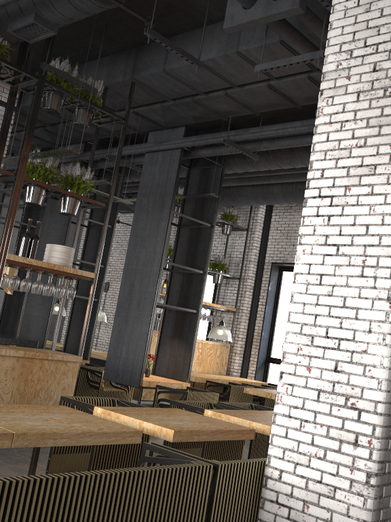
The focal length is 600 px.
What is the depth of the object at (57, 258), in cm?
720.4
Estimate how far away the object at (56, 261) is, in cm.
719.8
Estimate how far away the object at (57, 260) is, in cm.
720.0
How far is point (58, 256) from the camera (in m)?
7.189
